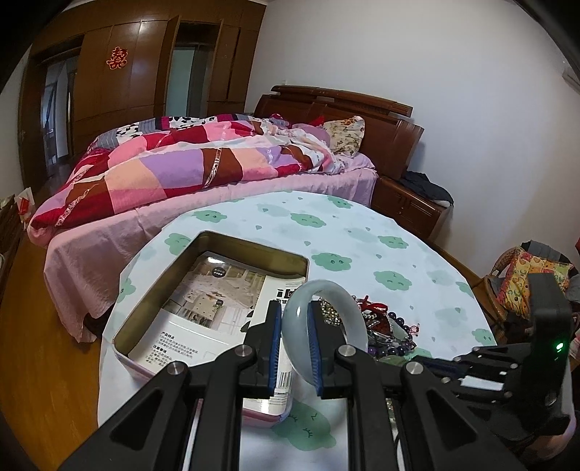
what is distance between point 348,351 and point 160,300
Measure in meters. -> 0.210 meters.
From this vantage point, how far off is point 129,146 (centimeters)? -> 75.1 centimeters.
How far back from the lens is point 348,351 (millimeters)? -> 77 millimeters.
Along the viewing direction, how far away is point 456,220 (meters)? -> 1.415 meters.
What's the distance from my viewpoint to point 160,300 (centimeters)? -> 20.7 centimeters.
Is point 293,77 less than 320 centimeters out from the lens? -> Yep.
